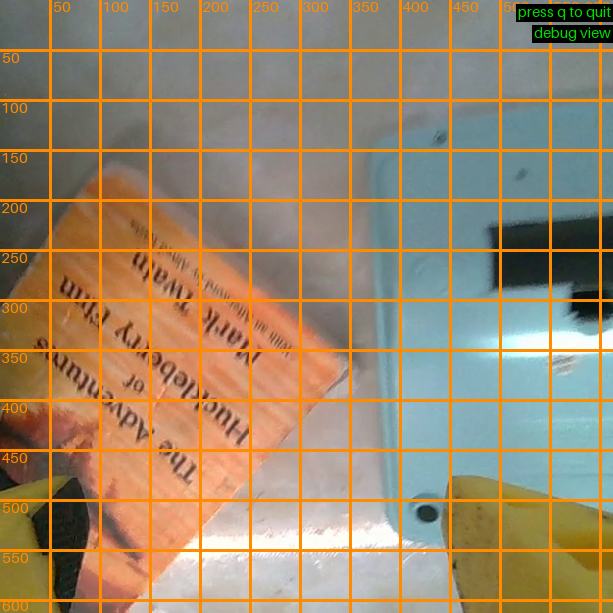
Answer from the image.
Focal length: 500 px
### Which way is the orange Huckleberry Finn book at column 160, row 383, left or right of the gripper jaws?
left

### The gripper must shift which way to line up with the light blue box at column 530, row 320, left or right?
right

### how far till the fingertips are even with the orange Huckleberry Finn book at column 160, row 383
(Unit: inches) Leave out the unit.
3.1

